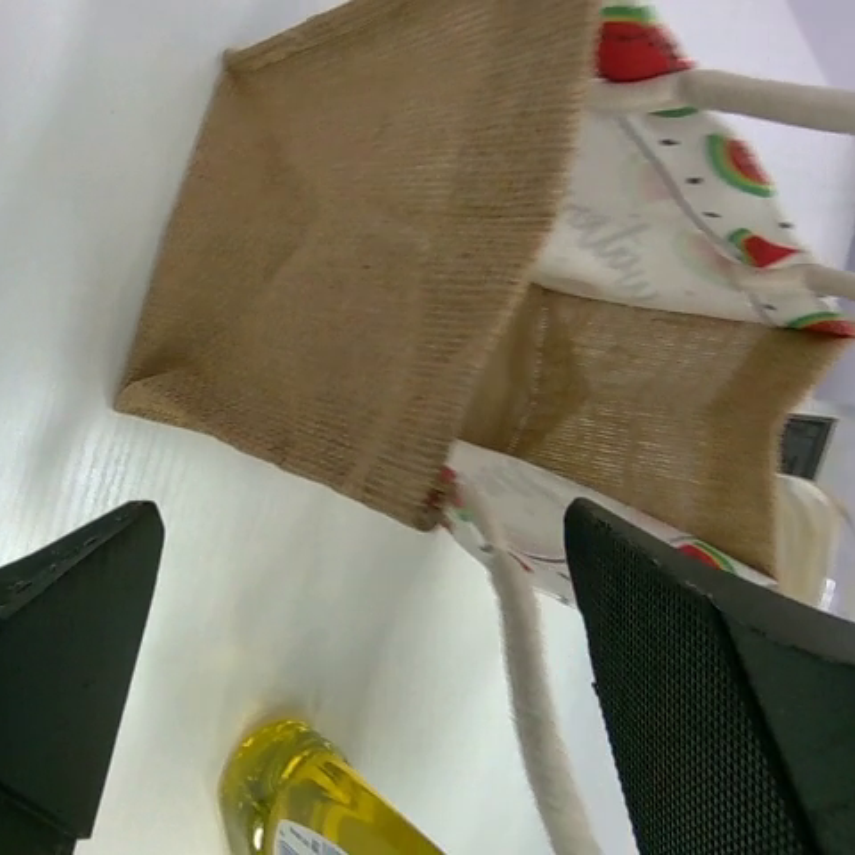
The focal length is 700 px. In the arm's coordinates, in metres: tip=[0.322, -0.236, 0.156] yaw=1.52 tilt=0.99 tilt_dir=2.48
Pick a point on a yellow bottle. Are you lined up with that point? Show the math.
Yellow bottle: at (293, 800)
Spot straight below the gripper: (109, 448)
Offset right in the image ≈ 0.054 m
Offset up in the image ≈ -0.143 m
Image right, in the arm's axes = (cos(yaw), sin(yaw)) = (cos(1.52), sin(1.52)) = (0.051, 0.999)
Image up, in the arm's axes = (-sin(yaw), cos(yaw)) = (-0.999, 0.051)
Move = offset right · image right + offset up · image up = 0.054 · (0.051, 0.999) + (-0.143) · (-0.999, 0.051) = (0.146, 0.047) m
Target = tip + move = (0.322, -0.236) + (0.146, 0.047) = (0.468, -0.189) m
Length of the move = √(0.146² + 0.047²) = 0.153 m
Lined up (within 0.02 m)? 0.153 ≥ 0.02, so no
